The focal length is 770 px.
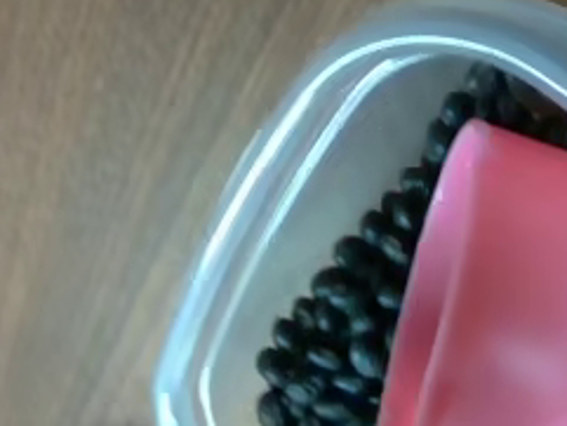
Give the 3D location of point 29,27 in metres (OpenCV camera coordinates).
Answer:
(-0.092, -0.069, 0.302)

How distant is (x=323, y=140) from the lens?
14.5 cm

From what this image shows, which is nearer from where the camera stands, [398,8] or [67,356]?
[398,8]

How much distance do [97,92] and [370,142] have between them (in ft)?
0.51

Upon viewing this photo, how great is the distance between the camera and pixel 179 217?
0.29m

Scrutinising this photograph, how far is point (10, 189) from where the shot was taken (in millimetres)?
353

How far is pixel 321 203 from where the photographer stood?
0.561 feet

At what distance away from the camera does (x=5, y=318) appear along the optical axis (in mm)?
400

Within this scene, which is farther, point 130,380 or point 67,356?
point 67,356

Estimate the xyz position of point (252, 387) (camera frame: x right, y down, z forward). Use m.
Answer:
(-0.007, 0.047, 0.211)

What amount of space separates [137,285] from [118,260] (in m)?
0.01

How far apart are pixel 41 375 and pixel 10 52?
0.544ft

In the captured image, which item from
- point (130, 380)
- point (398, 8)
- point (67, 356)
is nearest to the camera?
point (398, 8)

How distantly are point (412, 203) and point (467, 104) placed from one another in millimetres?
30

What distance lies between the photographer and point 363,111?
0.469 feet

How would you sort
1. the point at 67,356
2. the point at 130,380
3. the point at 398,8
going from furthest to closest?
the point at 67,356
the point at 130,380
the point at 398,8

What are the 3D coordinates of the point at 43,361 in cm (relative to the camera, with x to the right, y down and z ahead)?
(-11.3, 7.2, 39.3)

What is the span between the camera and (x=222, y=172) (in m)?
0.27

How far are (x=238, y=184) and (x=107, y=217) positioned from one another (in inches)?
6.63

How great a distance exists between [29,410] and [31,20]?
21.6cm

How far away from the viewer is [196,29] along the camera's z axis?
9.78 inches

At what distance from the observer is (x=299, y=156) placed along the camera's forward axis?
0.15 m
